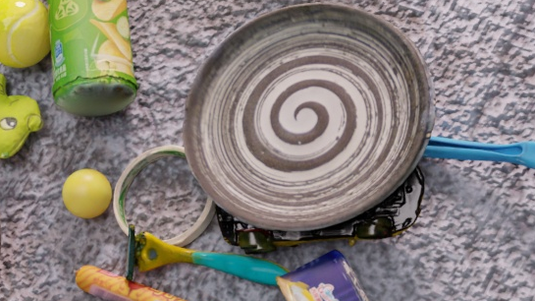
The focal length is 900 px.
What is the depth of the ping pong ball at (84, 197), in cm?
73.1
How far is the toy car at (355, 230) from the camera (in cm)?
65.7
